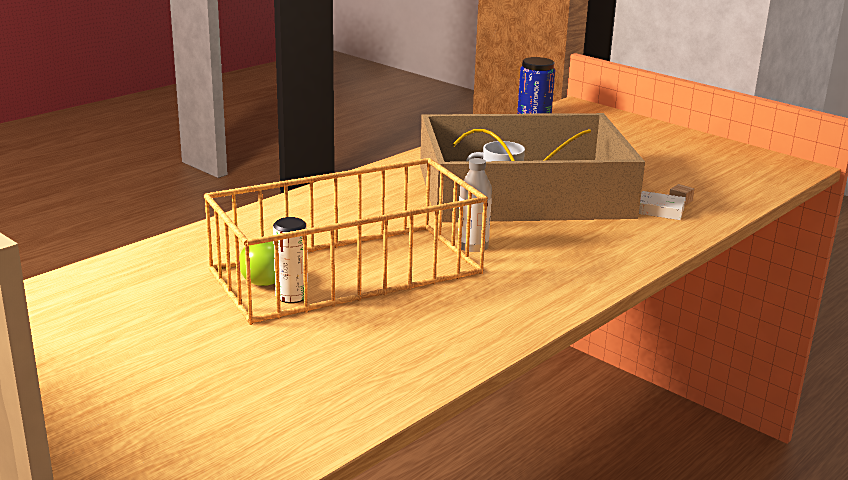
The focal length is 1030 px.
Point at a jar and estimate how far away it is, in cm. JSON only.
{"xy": [536, 86], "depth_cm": 252.4}
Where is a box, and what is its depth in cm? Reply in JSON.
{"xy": [661, 205], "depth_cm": 203.7}
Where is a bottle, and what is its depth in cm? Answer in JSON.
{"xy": [476, 210], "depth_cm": 184.0}
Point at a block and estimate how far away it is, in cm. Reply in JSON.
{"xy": [683, 192], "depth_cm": 209.1}
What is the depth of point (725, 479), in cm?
249.0
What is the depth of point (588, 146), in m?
2.269
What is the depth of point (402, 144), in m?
4.595
